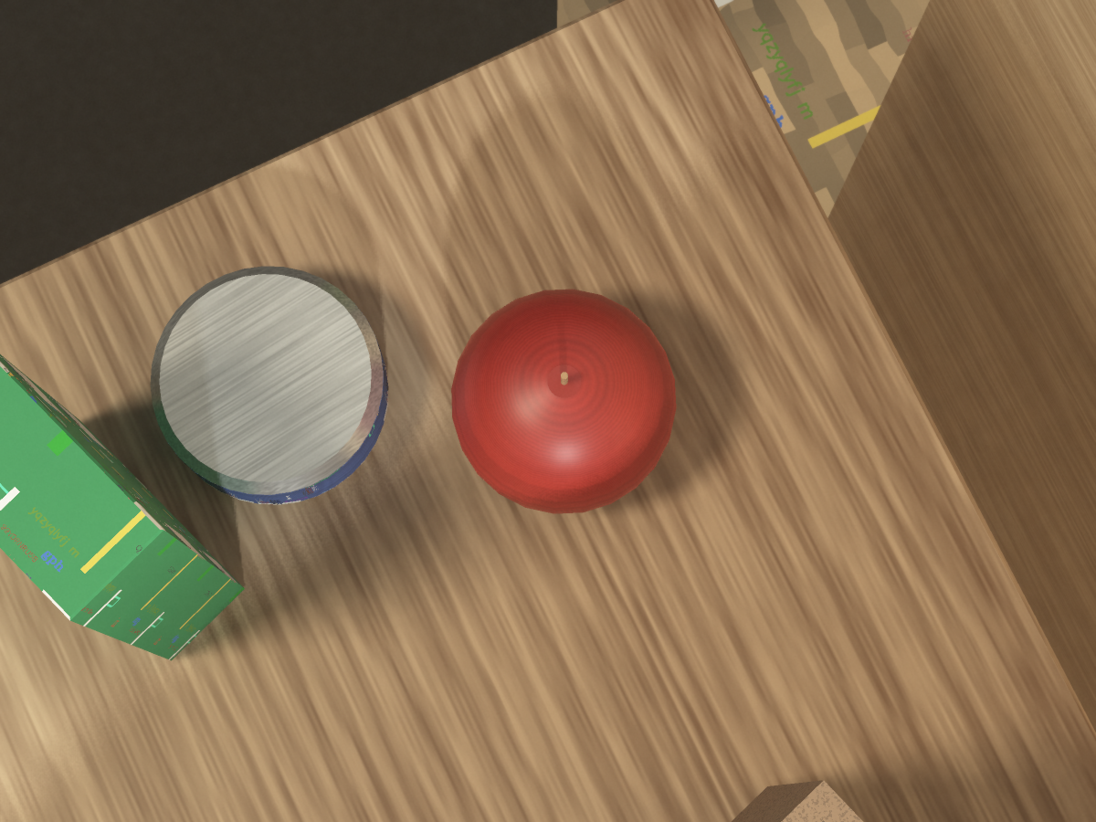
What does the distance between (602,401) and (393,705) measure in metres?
0.146

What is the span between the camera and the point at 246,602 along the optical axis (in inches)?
32.42

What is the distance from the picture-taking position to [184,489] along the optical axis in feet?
2.727

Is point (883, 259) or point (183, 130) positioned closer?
point (183, 130)

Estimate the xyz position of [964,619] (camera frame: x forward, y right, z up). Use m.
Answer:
(0.822, 0.155, -0.078)

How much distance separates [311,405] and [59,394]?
10.6cm

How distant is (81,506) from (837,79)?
1.073 m

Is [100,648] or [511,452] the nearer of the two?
[511,452]

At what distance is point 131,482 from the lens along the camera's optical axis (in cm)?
75.0

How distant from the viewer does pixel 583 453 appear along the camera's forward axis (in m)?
0.764

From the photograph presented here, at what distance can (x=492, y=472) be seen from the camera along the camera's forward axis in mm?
780

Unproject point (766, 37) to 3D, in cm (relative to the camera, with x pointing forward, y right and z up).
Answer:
(163.4, 16.2, 27.6)

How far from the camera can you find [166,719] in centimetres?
81.6

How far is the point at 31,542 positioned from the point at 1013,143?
2.014ft

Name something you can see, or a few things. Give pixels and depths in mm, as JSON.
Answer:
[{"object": "box", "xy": [98, 530], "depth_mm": 650}]

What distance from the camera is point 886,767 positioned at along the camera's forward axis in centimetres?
81.2

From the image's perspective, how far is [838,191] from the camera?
5.294 feet

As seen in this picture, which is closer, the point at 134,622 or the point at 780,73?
the point at 134,622
